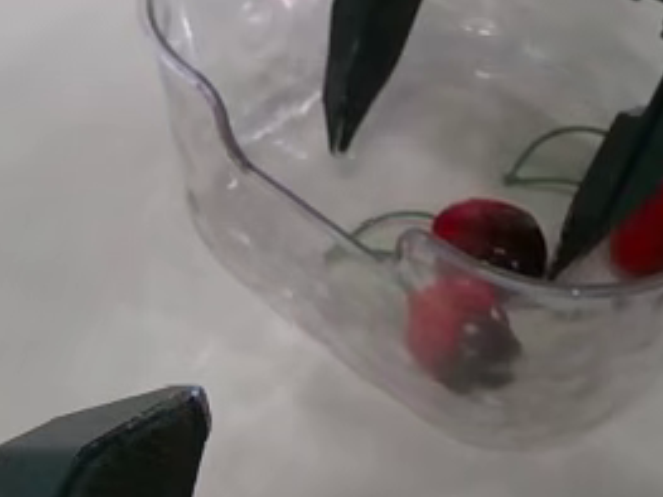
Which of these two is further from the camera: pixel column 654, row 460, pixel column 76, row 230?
pixel column 76, row 230
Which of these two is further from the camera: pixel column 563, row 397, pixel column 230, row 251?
pixel column 230, row 251
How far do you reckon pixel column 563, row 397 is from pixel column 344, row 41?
11 cm
